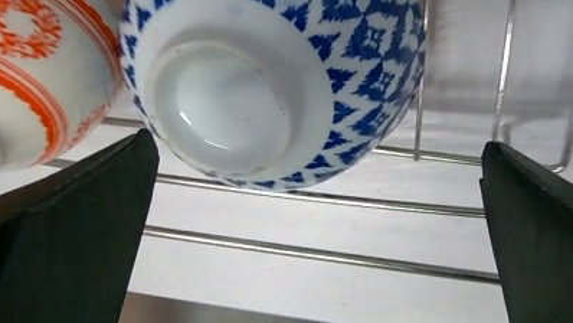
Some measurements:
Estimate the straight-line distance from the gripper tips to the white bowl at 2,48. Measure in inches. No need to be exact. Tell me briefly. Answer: The gap from the gripper tips to the white bowl at 2,48 is around 4 in.
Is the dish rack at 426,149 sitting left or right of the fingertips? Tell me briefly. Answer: The dish rack at 426,149 is positioned to the gripper's right.
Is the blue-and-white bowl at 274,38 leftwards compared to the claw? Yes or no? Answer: yes
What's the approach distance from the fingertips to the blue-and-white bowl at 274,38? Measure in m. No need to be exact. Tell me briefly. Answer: The axial distance from the jaws to the blue-and-white bowl at 274,38 is 0.04 m.
